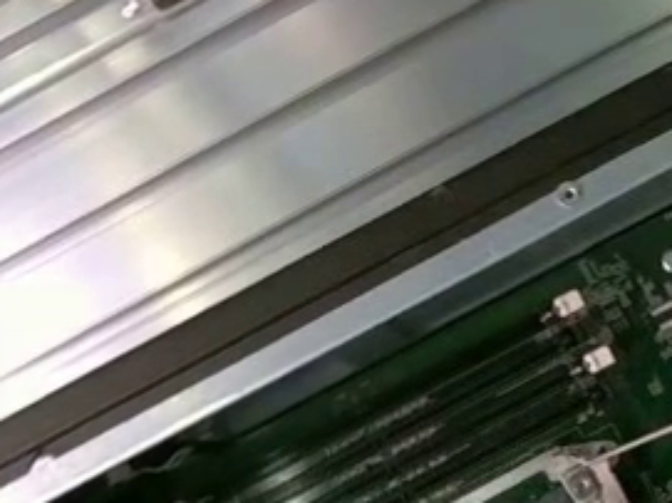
In camera coordinates, the surface at 566,395 has a depth of 32.2 cm.
Comparing the surface at 278,40 and the surface at 618,125, the smaller distance from the camera belongs to the surface at 618,125.
Of the surface at 497,481 and the surface at 658,110, the one with the larger depth is the surface at 497,481.
